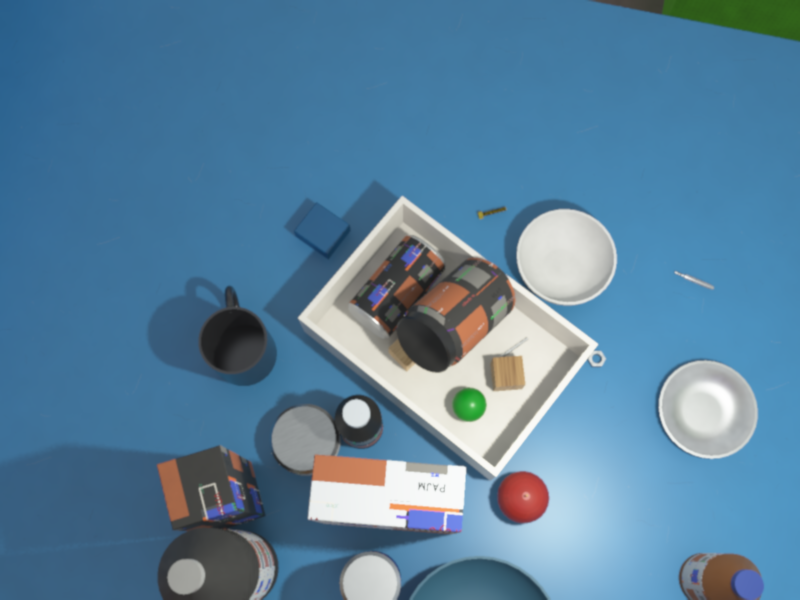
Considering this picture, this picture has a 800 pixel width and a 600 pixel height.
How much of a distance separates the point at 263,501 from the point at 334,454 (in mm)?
108

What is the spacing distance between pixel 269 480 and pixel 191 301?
252 millimetres

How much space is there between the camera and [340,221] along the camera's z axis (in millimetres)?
1239

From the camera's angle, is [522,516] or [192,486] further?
[522,516]

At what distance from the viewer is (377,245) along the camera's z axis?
48.23 inches

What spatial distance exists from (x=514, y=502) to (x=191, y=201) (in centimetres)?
57.1

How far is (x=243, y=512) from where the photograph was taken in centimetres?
102.2

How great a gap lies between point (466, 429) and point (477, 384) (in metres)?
0.058

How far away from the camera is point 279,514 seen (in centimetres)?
117.3

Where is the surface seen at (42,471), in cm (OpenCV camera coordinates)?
(-44.2, 21.2, 118.8)

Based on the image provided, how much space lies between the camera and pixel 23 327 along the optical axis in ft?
4.046

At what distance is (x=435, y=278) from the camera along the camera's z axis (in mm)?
1200

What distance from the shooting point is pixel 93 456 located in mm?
1192

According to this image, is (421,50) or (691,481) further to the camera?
(421,50)

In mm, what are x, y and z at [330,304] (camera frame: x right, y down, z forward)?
(-88, 6, 1220)

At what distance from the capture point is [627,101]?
1.306 meters

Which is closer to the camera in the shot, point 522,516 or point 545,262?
point 522,516
